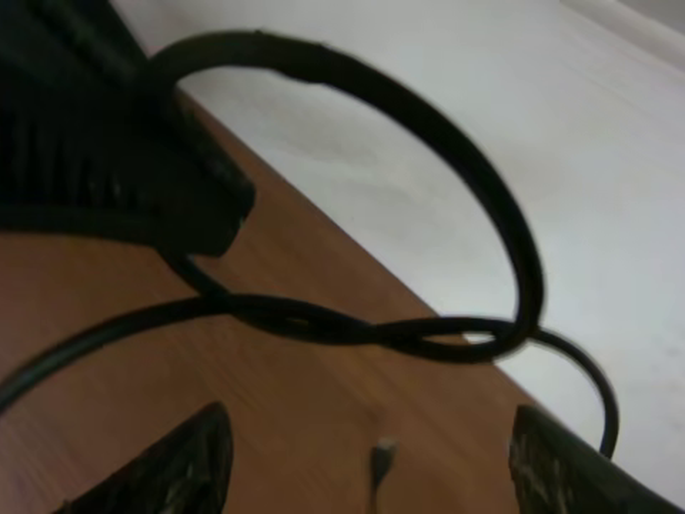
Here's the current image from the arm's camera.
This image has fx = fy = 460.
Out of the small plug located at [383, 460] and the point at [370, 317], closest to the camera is the small plug located at [383, 460].
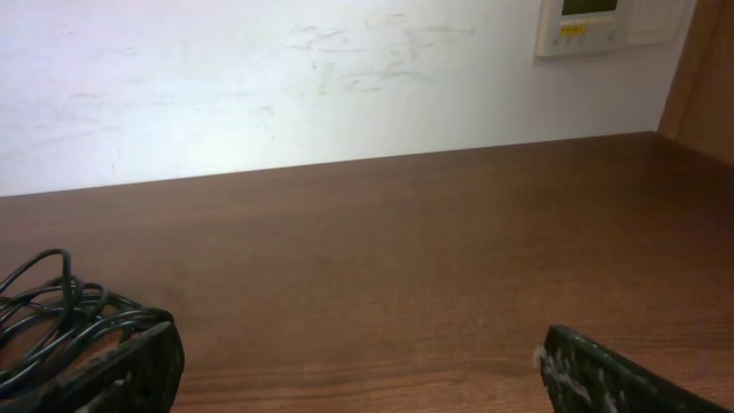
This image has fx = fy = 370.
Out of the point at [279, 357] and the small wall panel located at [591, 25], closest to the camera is the point at [279, 357].
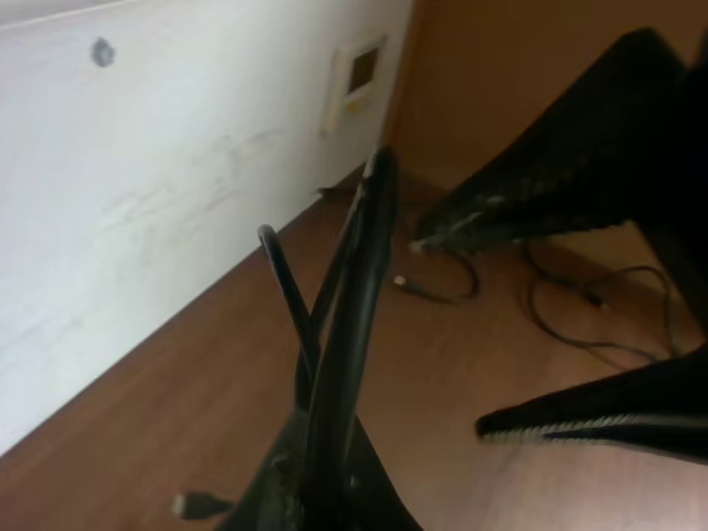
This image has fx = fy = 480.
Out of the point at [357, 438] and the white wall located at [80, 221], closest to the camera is the point at [357, 438].
